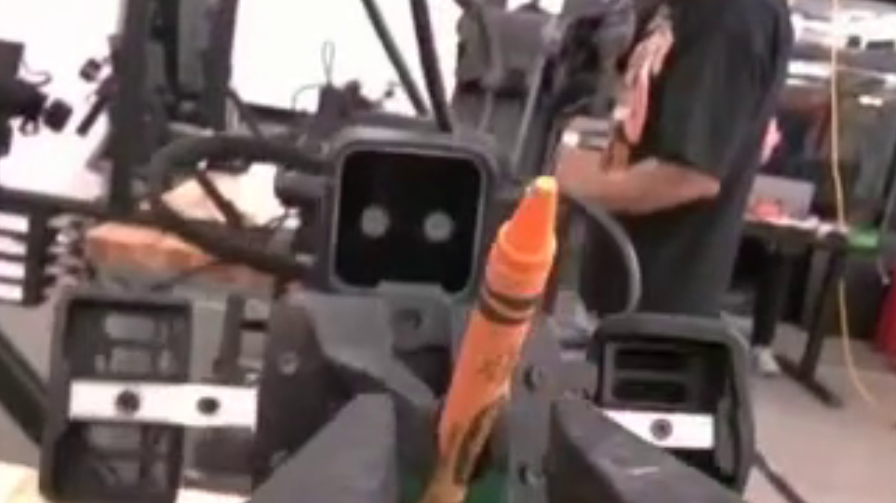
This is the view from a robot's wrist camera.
Sighting down the gripper, is the orange crayon within 3 cm of that line?
Yes.
